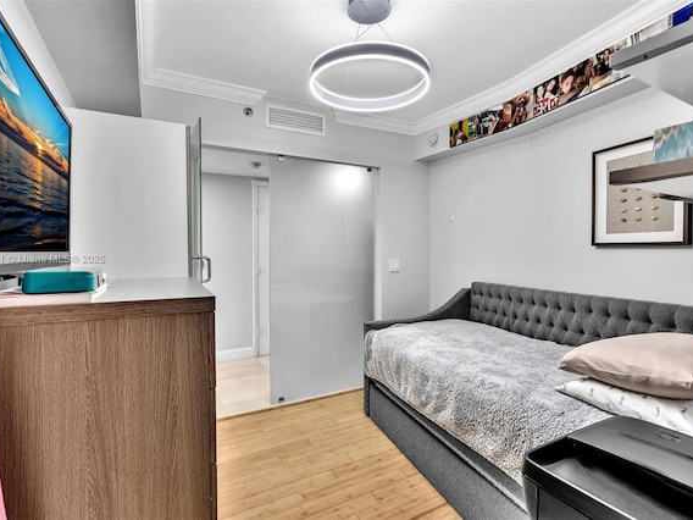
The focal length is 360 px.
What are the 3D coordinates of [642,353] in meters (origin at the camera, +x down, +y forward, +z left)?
(0.36, 1.42, -1.14)

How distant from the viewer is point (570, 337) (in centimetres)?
242

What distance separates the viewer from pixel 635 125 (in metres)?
2.21

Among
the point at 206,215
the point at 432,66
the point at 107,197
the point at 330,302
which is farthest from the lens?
the point at 206,215

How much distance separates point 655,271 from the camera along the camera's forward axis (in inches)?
84.5

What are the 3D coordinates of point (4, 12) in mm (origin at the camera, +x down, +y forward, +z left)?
(-1035, 1487, 1435)

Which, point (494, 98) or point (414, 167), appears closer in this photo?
point (494, 98)

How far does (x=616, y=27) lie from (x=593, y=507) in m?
2.45

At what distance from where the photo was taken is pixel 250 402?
318 centimetres

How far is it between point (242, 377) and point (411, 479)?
2251mm

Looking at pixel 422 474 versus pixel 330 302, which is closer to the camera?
pixel 422 474

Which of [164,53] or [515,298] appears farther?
[515,298]

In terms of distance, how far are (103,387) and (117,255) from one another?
4.62ft

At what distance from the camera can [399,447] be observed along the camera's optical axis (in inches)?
94.8

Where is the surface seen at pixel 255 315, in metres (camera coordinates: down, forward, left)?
(0.70, 4.53, 1.15)

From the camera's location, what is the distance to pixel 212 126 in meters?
2.74

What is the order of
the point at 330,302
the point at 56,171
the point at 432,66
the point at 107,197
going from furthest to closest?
1. the point at 330,302
2. the point at 432,66
3. the point at 107,197
4. the point at 56,171

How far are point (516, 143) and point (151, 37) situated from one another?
2678mm

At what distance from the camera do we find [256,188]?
4.47 metres

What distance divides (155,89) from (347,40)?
1.42m

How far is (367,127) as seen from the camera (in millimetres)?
3435

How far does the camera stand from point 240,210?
14.6 ft

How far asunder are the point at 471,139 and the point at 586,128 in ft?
2.76
